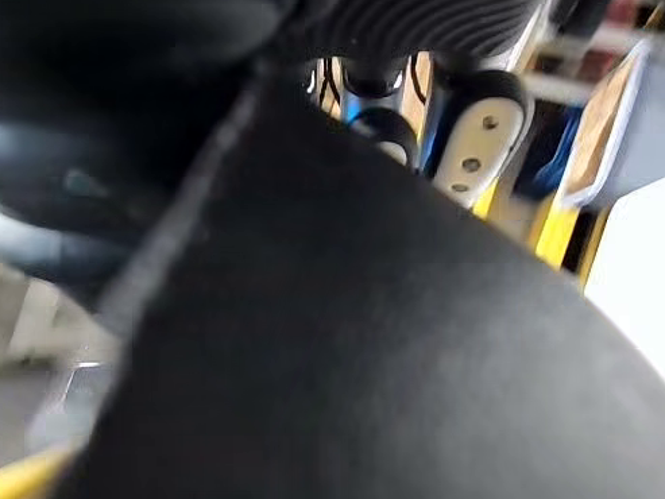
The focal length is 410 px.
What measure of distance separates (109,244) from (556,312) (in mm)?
68

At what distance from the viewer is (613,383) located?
0.059 meters

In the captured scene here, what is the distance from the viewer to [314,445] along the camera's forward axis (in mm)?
44

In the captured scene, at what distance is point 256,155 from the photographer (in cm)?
5.9

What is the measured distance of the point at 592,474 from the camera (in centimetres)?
5.2

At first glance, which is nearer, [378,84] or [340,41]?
[340,41]

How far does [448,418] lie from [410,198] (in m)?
0.032

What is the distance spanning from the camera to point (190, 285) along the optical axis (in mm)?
48

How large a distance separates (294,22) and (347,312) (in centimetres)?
3.7

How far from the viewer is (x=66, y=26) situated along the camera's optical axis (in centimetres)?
4.2

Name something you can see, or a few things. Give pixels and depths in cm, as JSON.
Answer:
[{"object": "housing", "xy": [360, 362], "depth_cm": 5.1}]

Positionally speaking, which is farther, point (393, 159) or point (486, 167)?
point (486, 167)

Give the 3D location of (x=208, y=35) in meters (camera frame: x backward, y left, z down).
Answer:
(-0.046, 0.014, -0.024)

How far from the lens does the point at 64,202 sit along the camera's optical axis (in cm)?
5.5

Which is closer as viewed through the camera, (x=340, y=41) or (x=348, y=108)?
(x=340, y=41)

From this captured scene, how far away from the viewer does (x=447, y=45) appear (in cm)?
7.1

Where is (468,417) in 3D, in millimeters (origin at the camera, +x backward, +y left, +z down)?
(-52, -17, 21)

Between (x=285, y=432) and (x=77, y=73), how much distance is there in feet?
0.148
